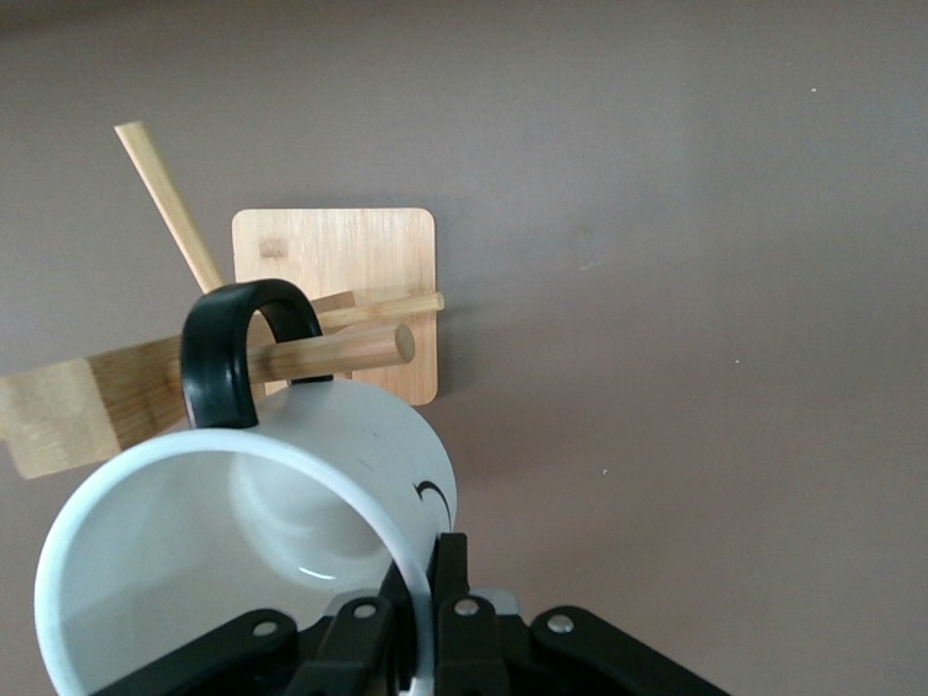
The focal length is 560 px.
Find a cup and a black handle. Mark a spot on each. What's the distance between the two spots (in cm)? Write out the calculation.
Cup: pixel (282, 506), depth: about 18.8 cm
Black handle: pixel (213, 340), depth: about 12.2 cm
Difference in the image plane: about 5.5 cm
Depth difference = 18.8 - 12.2 = 6.6 cm
Distance = sqrt(difference in the image plane^2 + depth difference^2) = sqrt(5.5^2 + 6.6^2) = 8.6 cm
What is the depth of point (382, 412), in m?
0.16
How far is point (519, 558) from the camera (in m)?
0.50
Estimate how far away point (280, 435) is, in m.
0.12
